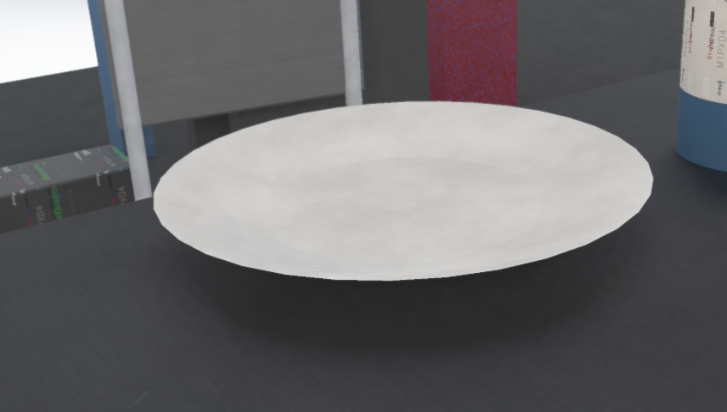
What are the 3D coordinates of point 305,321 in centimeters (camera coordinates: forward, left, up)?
(42.5, 2.5, -5.0)

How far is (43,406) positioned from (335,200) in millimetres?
216

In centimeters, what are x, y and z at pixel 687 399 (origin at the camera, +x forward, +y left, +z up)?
(35.5, -11.8, -7.0)

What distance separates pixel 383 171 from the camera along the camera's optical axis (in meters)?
0.583

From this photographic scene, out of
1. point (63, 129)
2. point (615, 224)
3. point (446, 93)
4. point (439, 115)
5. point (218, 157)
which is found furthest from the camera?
point (63, 129)

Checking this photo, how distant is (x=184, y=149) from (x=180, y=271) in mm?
2905

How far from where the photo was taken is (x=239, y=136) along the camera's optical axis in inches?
23.78

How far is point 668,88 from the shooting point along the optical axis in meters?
0.724

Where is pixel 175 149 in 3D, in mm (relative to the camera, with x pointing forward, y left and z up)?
(3334, 644, 192)

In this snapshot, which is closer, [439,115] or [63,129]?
[439,115]

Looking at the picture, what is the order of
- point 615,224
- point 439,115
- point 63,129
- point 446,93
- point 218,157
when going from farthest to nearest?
point 63,129 → point 446,93 → point 439,115 → point 218,157 → point 615,224

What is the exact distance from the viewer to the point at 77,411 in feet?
1.214

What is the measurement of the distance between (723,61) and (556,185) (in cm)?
11.7

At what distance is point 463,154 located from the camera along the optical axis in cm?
59.8

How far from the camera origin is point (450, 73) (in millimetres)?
3291

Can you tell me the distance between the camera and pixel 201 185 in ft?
1.781

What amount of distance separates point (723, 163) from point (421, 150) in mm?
178

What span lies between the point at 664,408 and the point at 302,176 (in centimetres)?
28.8

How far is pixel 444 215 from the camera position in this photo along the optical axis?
1.690 ft

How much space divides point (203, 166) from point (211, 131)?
47.60 inches

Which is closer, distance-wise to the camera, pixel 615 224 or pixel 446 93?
pixel 615 224

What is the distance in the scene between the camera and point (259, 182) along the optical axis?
567 mm
